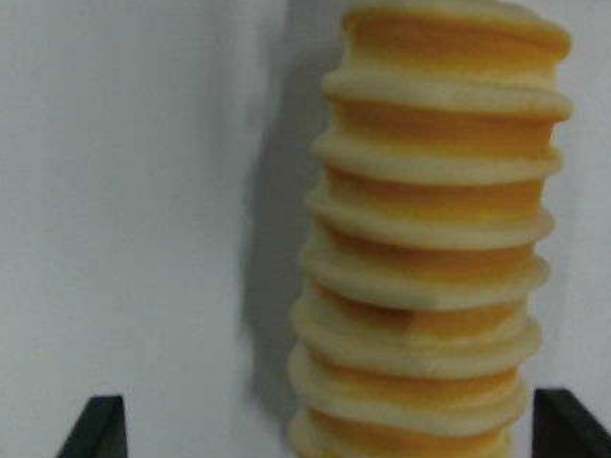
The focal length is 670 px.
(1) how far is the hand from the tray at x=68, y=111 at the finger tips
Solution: About 4.2 inches.
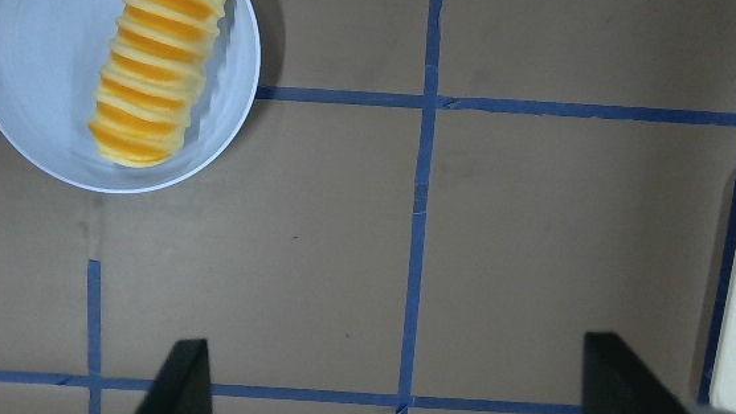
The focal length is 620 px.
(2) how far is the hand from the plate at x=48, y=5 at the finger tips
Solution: About 15.4 inches.
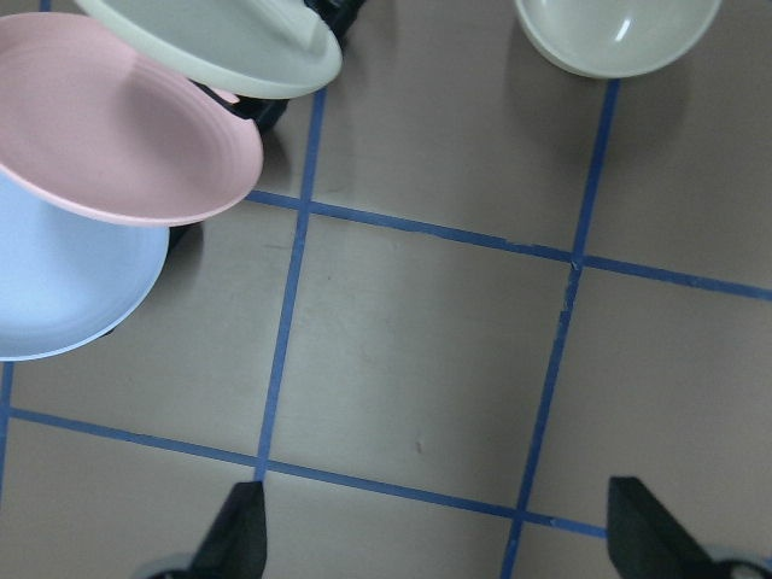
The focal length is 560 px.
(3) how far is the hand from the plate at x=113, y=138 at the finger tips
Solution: About 14.3 inches.
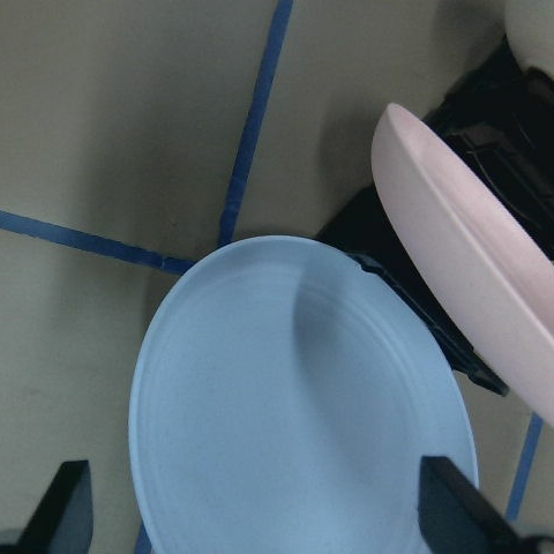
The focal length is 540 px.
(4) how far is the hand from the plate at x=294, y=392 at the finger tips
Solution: About 5.5 inches.
